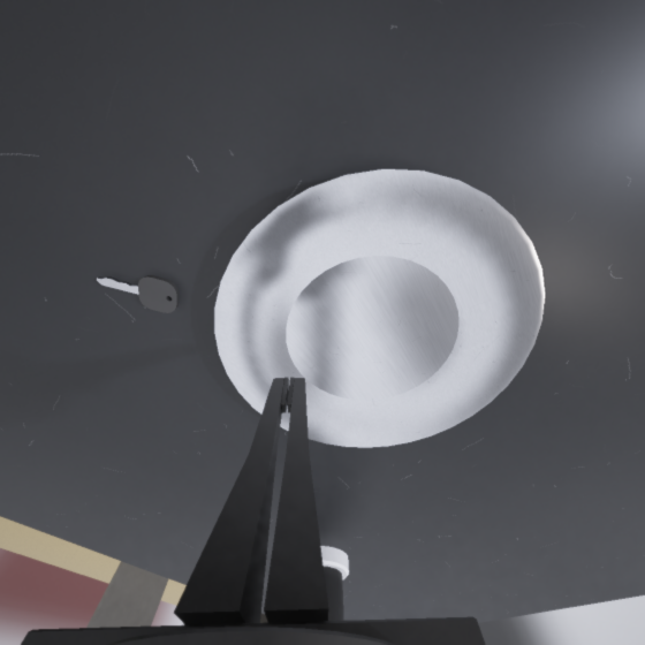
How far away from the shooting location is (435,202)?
148 millimetres

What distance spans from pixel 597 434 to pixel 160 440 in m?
0.444

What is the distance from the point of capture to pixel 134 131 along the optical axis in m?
0.145

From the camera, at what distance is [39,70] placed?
0.437 ft

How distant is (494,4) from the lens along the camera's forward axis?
120 millimetres

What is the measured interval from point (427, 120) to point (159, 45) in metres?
0.137

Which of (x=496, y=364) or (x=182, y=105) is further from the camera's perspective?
(x=496, y=364)

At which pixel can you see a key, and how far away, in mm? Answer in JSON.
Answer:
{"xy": [149, 291], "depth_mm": 190}

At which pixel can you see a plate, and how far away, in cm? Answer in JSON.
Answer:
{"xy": [381, 305], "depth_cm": 19.2}

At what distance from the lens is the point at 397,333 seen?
204mm

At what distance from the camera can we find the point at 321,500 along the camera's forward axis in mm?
337

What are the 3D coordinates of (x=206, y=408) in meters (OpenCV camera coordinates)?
(-0.110, 0.082, 0.254)

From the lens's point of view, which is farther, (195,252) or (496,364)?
(496,364)

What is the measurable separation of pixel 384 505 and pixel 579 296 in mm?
311

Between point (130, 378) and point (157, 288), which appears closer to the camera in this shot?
point (157, 288)

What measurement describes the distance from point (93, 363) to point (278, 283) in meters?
0.183

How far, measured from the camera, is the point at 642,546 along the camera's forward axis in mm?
390

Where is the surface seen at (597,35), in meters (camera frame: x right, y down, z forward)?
(0.128, -0.134, 0.124)

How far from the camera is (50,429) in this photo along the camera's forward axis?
273mm
